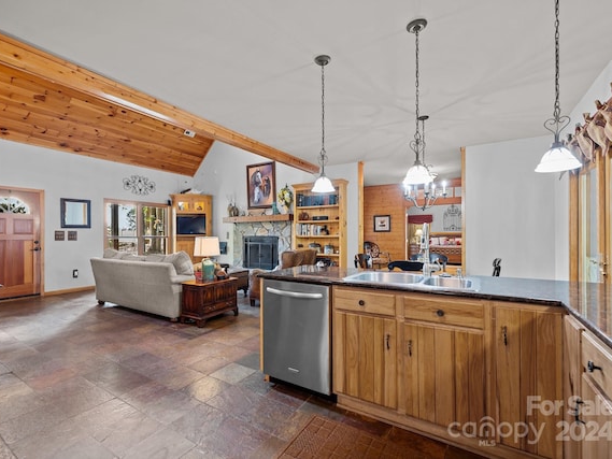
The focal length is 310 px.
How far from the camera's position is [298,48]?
2.39 meters

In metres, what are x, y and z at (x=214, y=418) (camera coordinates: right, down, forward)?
(-0.60, 1.23, 2.02)

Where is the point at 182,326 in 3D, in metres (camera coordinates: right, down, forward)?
(-1.59, 1.24, 3.98)

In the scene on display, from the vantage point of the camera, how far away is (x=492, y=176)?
489 centimetres

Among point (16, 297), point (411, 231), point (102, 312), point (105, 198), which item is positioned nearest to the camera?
point (102, 312)

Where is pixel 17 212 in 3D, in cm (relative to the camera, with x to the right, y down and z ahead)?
(-522, -31, 548)

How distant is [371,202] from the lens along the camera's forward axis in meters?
9.81

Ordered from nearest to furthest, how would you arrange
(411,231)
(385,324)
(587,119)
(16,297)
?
(385,324) < (587,119) < (16,297) < (411,231)

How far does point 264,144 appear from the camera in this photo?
5.04 metres

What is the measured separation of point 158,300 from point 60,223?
11.7ft

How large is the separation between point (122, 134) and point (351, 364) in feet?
21.6

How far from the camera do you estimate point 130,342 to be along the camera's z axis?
3.36 metres

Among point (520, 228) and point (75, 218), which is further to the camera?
point (75, 218)

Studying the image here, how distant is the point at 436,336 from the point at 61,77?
3427 mm

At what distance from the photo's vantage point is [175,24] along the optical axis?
2.07 m

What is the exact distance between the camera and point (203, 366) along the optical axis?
2.80m

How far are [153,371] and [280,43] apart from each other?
9.40 ft

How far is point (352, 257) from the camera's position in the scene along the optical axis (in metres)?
6.35

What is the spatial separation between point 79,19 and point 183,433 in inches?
107

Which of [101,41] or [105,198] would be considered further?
[105,198]

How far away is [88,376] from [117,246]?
206 inches

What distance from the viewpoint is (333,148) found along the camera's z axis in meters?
5.27

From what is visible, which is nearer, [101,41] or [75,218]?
[101,41]
